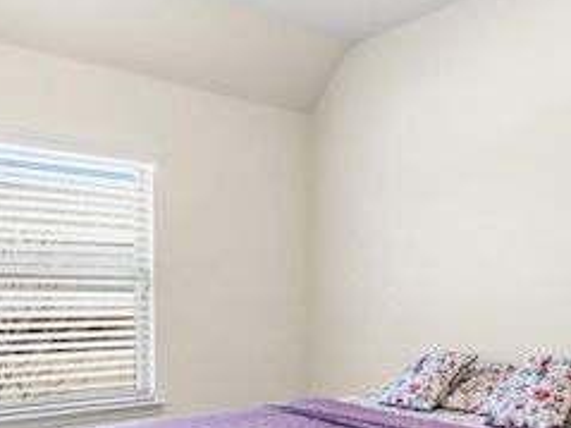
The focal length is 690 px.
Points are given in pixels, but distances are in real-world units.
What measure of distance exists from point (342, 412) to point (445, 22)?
2.21m

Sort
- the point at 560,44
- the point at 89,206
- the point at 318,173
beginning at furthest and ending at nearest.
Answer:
the point at 318,173 > the point at 89,206 > the point at 560,44

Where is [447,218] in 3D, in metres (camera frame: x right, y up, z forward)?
(0.91, -0.04, 3.75)

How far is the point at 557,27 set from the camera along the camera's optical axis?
3293mm

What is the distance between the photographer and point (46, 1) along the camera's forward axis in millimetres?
3554

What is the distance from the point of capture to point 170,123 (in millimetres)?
4197

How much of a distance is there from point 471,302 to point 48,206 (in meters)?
2.30

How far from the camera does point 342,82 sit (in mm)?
4561

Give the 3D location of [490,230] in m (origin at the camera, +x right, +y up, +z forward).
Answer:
(1.08, -0.09, 3.51)

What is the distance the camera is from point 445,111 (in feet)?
12.5

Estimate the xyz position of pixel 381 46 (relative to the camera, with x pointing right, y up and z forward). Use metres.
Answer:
(0.60, 0.99, 4.29)

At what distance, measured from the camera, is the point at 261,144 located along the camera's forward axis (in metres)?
4.58

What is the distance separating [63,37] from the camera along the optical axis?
3736mm

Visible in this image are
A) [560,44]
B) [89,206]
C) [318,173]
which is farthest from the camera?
[318,173]

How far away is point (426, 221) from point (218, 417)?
66.0 inches

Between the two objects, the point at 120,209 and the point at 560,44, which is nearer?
the point at 560,44

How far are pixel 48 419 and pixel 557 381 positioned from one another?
2559 mm

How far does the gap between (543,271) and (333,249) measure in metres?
1.61

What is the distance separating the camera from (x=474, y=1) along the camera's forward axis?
12.2 ft

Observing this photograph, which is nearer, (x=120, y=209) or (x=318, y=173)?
(x=120, y=209)

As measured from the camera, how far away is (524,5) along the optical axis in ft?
11.3

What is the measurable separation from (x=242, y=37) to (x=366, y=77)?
2.66ft

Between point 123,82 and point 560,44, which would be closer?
point 560,44
